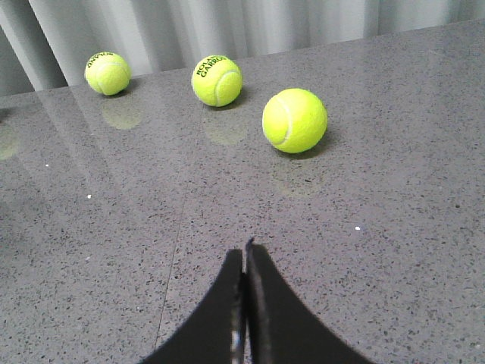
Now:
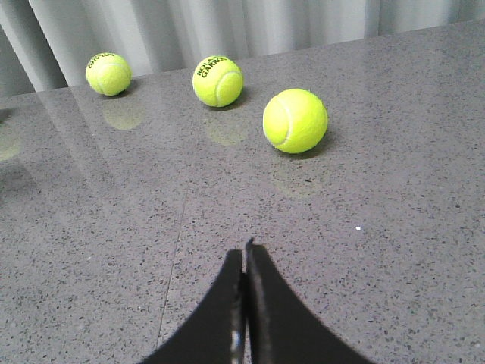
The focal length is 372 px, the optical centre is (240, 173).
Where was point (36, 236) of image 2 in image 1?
[35, 236]
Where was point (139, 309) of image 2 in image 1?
[138, 310]
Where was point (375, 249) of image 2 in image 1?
[375, 250]
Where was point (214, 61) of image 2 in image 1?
[214, 61]
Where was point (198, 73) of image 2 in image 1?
[198, 73]
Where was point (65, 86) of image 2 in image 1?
[65, 85]
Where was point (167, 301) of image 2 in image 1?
[165, 301]
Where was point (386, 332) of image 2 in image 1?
[385, 333]
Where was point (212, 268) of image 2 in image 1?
[211, 269]
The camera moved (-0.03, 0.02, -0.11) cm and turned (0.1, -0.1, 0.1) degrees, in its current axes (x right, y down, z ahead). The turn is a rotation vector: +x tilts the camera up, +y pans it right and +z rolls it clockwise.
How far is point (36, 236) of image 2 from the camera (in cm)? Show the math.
Match in image 1: (35, 236)
Lens distortion: small
Corrected for the turn = (35, 236) rotated by (-0.1, 0.1, -0.1) degrees = (36, 237)
Disparity in y = 237 - 236 = 1 px, too small to triangulate
Depth by eye ~ 36.5 cm
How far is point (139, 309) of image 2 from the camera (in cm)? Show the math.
Match in image 1: (138, 310)
Lens distortion: small
Corrected for the turn = (138, 310) rotated by (-0.1, 0.1, -0.1) degrees = (139, 311)
Disparity in y = 311 - 309 = 2 px, too small to triangulate
Depth by eye ~ 27.9 cm
